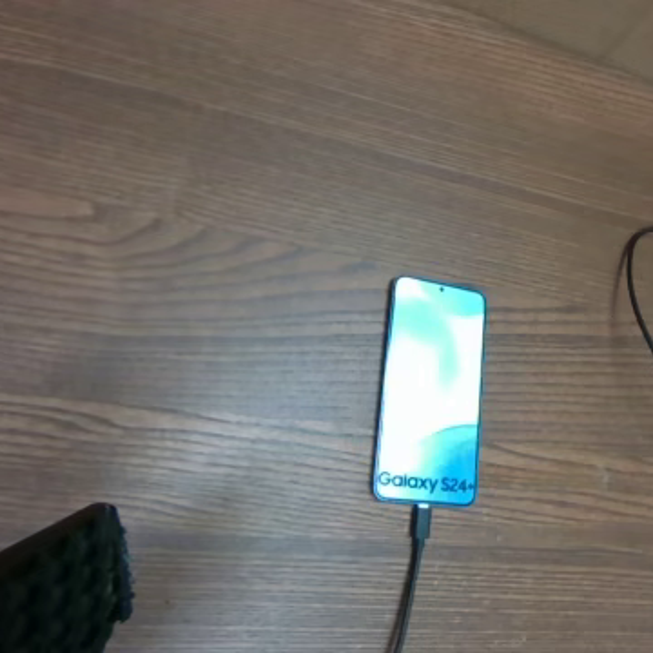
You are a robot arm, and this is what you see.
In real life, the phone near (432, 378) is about 155 millimetres long.
